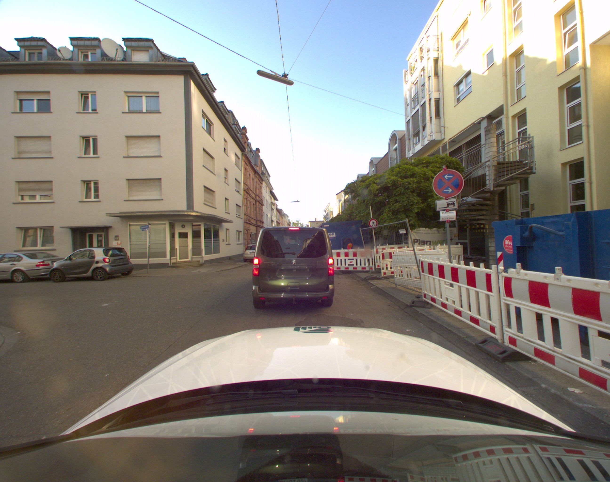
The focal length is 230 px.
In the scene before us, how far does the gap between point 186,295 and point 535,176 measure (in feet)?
46.3

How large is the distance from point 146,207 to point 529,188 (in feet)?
66.3

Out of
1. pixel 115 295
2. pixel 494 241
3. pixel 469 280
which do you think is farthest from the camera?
pixel 115 295

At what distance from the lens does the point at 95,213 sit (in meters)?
14.2

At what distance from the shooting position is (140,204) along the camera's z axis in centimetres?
1432

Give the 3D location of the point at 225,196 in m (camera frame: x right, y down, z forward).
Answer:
(-7.68, -3.93, 20.95)

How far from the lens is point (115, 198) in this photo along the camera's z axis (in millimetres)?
14257

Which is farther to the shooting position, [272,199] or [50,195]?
[272,199]

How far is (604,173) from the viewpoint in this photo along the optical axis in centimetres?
770

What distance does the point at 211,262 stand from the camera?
17154mm

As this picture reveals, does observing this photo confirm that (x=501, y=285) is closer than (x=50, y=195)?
Yes

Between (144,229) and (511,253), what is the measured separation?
15.0 metres

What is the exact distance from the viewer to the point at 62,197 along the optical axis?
46.3 ft

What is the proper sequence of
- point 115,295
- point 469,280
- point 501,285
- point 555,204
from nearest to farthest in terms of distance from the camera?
point 501,285
point 469,280
point 115,295
point 555,204

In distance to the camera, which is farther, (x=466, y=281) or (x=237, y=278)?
(x=237, y=278)

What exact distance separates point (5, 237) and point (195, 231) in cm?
1047

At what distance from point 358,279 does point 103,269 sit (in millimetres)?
11516

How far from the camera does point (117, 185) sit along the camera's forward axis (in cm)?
1426

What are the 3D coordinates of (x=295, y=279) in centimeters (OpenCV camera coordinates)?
(-29, 84, 493)

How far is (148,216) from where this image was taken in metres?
14.3

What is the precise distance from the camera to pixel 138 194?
47.5ft

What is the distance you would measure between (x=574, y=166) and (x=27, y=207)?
93.0 feet

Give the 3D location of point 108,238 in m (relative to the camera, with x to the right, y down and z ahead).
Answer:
(-12.55, -0.06, 14.23)
